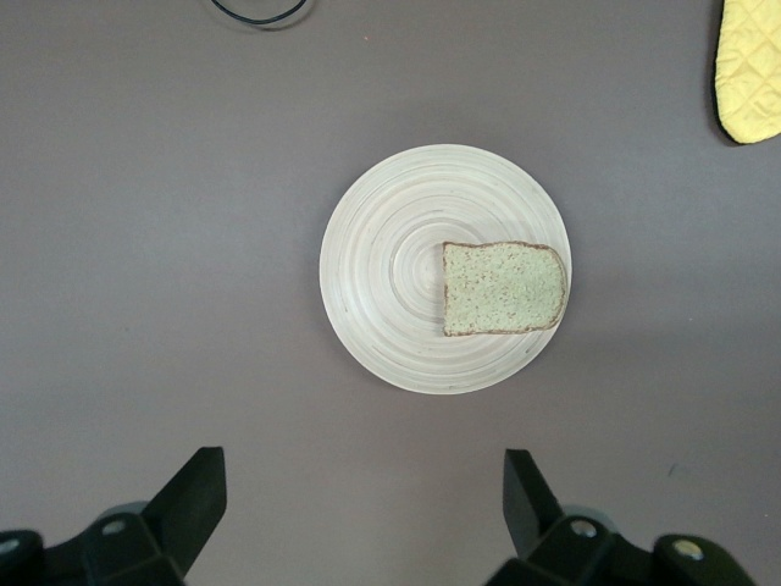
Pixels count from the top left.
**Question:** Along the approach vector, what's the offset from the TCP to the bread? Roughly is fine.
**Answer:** Roughly 407 mm.

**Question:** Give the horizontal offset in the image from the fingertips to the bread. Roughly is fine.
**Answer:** Right 143 mm.

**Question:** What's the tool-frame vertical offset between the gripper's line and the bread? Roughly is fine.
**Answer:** Up 40 mm.

